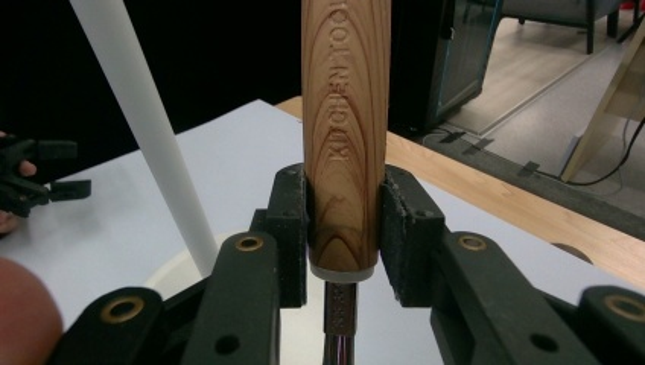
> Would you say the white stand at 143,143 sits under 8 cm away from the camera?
no
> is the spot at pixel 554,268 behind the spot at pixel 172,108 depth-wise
no
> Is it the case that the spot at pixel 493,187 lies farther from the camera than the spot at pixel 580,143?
no
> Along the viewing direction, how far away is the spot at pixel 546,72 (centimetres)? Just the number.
231.0
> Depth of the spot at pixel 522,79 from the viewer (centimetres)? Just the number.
225.4
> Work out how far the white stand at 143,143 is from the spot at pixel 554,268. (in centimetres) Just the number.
36.7
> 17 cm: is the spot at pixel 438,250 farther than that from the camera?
no
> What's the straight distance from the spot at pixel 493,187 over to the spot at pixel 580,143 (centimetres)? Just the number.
118.7
